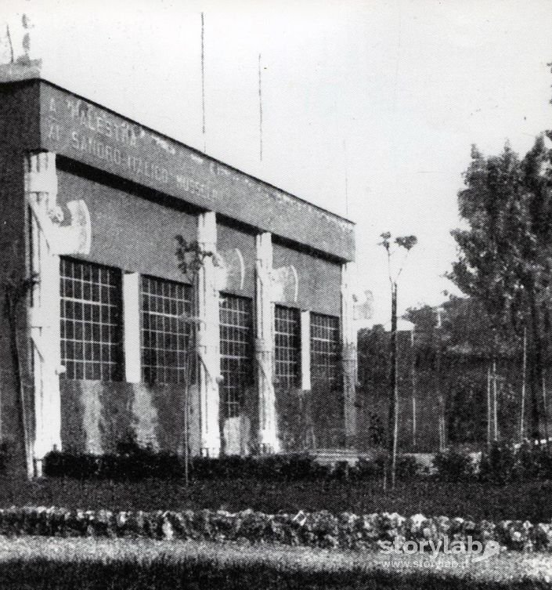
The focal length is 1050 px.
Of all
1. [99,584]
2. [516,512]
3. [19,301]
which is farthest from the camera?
[19,301]

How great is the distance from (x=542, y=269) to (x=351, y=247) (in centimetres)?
754

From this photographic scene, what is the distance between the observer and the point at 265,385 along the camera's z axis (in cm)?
3072

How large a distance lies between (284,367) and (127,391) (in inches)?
397

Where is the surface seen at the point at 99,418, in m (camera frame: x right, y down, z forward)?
(-3.84, 2.67, 22.84)

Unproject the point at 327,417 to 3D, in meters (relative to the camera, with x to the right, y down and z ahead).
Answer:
(1.76, 4.17, 35.94)

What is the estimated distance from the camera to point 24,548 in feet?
41.4

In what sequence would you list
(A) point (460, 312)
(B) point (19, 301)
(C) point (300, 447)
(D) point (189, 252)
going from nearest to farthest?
(B) point (19, 301), (D) point (189, 252), (C) point (300, 447), (A) point (460, 312)

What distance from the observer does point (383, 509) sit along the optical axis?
13.9m

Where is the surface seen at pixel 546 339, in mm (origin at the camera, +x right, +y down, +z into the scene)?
(9490, 1568, 36969)

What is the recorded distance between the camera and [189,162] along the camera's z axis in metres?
26.6

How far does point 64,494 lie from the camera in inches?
651

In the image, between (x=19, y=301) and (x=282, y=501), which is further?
(x=19, y=301)

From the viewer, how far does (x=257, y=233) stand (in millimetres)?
31125

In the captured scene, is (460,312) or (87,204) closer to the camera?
(87,204)

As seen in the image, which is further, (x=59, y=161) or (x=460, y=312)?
(x=460, y=312)

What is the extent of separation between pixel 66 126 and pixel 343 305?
18.2 meters

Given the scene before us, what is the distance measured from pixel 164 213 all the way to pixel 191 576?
662 inches

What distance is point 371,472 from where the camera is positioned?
18.5 metres

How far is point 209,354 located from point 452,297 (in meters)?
33.9

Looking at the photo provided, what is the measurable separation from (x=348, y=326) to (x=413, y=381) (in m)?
3.50

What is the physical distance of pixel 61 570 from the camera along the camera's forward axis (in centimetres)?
1055

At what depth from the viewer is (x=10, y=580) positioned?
10.0 metres
